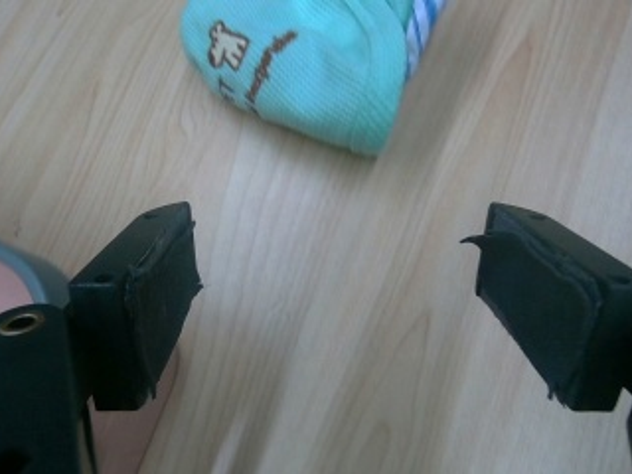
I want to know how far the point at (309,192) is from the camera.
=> 213 mm
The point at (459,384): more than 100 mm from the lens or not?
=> yes
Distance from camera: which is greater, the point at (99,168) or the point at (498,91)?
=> the point at (99,168)
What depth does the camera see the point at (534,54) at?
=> 208 mm
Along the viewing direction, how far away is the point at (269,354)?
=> 196 mm
